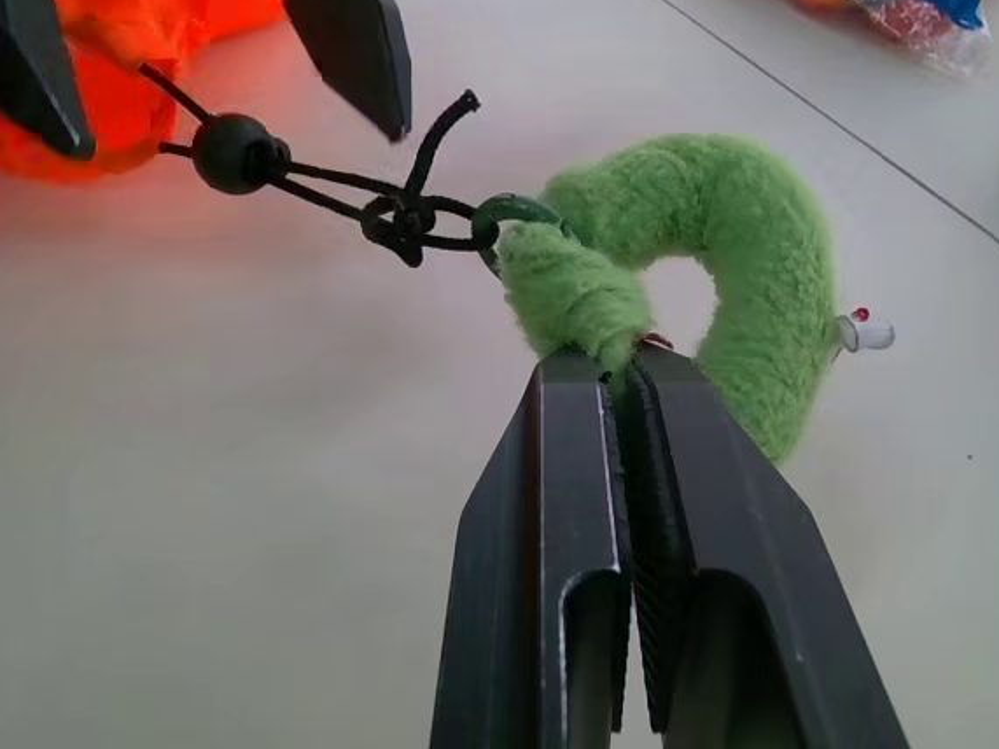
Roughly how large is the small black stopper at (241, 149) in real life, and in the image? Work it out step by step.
Real size ≈ 1.8 cm
Edges: (213, 186), (262, 124)
Size in pixels = √((262 - 213)² + (186 - 124)²) = 79 px
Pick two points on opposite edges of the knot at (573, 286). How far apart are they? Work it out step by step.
Real size ≈ 1.7 cm
Edges: (534, 346), (596, 253)
Size in pixels = √((596 - 534)² + (346 - 253)²) = 112 px
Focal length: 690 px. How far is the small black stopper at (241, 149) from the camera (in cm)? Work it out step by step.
Distance from the camera = focal length × real size / size in pixels = 690 × 1.8 / 79 = 15.7 cm
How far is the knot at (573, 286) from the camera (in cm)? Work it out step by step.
Distance from the camera = focal length × real size / size in pixels = 690 × 1.7 / 112 = 10.5 cm
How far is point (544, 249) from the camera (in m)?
0.104
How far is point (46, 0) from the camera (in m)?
0.125
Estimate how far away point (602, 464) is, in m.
0.066
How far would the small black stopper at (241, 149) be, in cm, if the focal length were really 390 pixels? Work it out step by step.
Distance from the camera = focal length × real size / size in pixels = 390 × 1.8 / 79 = 8.9 cm
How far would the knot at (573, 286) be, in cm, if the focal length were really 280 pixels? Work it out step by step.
Distance from the camera = focal length × real size / size in pixels = 280 × 1.7 / 112 = 4.2 cm
